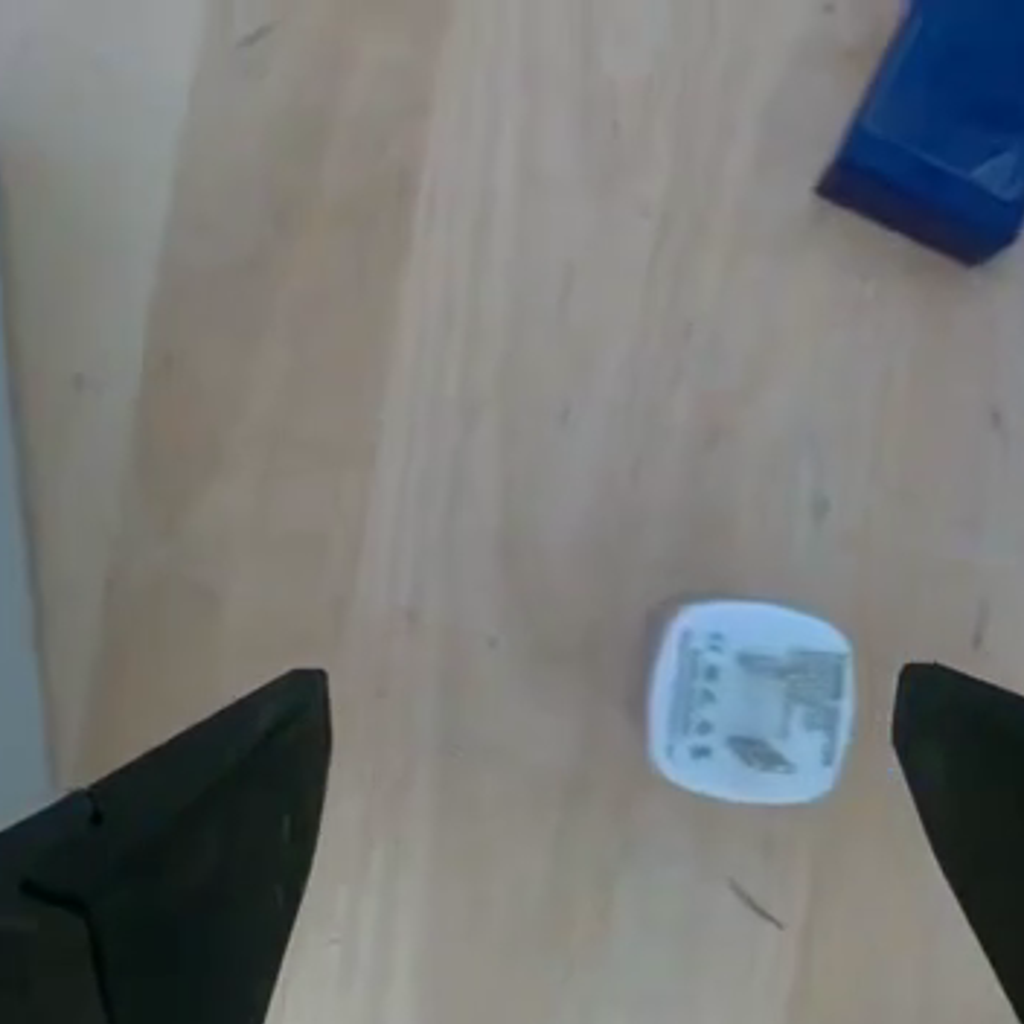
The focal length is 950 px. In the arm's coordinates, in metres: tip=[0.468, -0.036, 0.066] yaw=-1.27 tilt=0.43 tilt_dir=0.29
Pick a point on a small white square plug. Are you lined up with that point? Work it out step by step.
Small white square plug: at (754, 699)
Spot straight below the gripper: (577, 664)
Gap right in the picture ≈ 0.024 m
Gap up in the picture ≈ -0.003 m
Picture right, in the arm's axes = (cos(yaw), sin(yaw)) = (cos(-1.27), sin(-1.27)) = (0.296, -0.955)
Picture up, in the arm's axes = (-sin(yaw), cos(yaw)) = (0.955, 0.296)
Move = gap right × picture right + gap up × picture up = 0.024 × (0.296, -0.955) + (-0.003) × (0.955, 0.296) = (0.004, -0.024) m
Goal = tip + move = (0.468, -0.036) + (0.004, -0.024) = (0.472, -0.060) m
Length of the move = √(0.004² + (-0.024)²) = 0.024 m
Lined up (within 0.02 m)? 0.024 ≥ 0.02, so no
